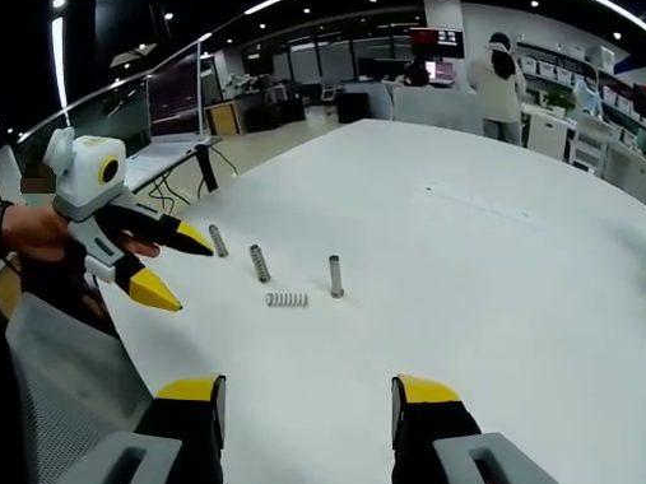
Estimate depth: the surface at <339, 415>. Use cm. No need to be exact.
21
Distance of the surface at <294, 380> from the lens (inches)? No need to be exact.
10
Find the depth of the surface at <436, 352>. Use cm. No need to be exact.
25
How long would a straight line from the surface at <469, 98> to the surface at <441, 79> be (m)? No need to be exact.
2.14
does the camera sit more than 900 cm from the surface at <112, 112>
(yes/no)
no
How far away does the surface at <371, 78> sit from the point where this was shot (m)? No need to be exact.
4.51
